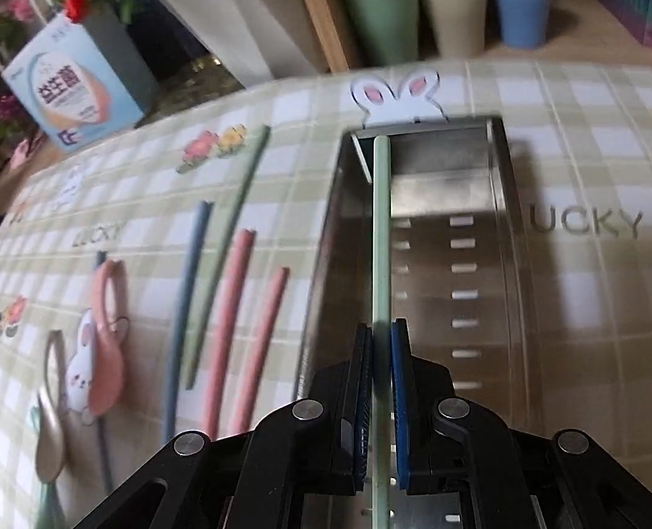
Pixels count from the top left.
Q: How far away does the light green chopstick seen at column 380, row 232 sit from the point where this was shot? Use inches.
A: 5.5 in.
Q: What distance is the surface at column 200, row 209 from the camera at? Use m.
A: 0.296 m.
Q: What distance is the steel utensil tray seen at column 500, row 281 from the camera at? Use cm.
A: 18.1 cm.
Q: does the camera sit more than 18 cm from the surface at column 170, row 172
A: Yes.
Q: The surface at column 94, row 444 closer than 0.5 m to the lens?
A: Yes.
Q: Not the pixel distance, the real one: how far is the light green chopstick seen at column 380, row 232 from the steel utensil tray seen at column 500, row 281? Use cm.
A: 8.4 cm.
